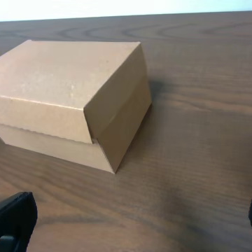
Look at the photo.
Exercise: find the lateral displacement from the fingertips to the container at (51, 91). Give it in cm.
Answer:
8.8 left
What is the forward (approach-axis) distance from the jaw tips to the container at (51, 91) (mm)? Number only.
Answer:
144
